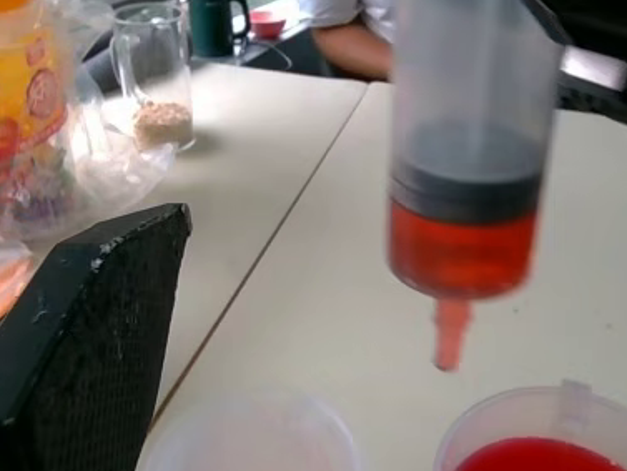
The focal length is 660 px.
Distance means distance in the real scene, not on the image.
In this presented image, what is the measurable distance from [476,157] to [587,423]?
5.75 inches

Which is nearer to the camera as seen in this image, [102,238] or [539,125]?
[102,238]

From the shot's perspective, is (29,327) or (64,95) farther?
(64,95)

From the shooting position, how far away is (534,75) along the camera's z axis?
0.136 metres

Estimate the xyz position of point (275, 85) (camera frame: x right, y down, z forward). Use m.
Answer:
(-0.043, -0.171, 0.742)

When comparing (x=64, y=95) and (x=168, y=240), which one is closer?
(x=168, y=240)

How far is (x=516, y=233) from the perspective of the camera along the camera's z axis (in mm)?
162

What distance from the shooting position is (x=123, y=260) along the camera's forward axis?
80 mm

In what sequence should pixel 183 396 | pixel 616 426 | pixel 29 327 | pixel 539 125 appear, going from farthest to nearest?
pixel 183 396, pixel 616 426, pixel 539 125, pixel 29 327

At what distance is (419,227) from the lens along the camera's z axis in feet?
0.540

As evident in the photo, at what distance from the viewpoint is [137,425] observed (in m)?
0.081

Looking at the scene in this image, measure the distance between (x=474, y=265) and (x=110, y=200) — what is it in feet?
1.365

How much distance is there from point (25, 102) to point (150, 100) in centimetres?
16.0

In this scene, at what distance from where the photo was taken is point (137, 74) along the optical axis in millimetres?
583

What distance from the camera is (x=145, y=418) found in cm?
8.4

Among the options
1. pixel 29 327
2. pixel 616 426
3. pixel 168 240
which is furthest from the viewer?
pixel 616 426

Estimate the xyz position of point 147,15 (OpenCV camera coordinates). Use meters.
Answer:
(-0.150, -0.199, 0.590)

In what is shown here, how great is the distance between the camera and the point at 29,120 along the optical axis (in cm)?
45.1

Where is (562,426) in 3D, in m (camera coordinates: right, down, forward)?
(0.094, 0.072, 0.248)

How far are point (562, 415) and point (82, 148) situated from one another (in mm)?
407

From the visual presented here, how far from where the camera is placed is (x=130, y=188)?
54.1 centimetres

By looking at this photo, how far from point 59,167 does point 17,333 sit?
458 millimetres

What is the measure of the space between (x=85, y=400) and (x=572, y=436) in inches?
8.80
